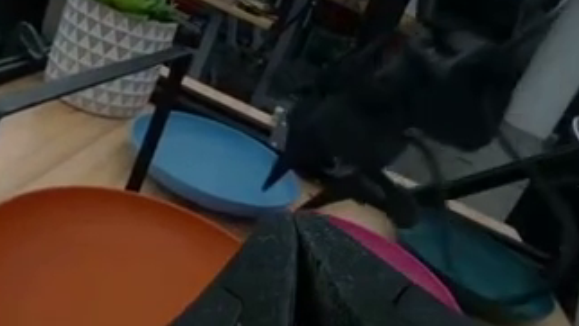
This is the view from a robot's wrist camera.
distance camera point (36,231)
Report lengths in cm.
32.9
How far do you reckon the orange plate at (81,269) is from point (90,148) in cm? If it isn't there, say "not visible".
27.7
Which is the more faraway one, point (356,271) or point (182,161)?
point (182,161)
